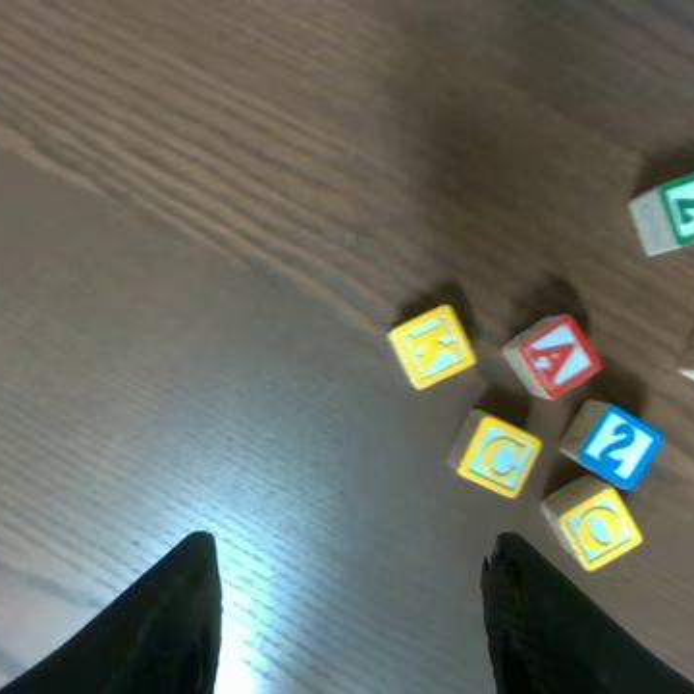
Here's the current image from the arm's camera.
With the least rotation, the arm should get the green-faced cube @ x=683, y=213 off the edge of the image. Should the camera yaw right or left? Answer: left
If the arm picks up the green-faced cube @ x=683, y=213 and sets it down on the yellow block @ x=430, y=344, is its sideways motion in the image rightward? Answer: no
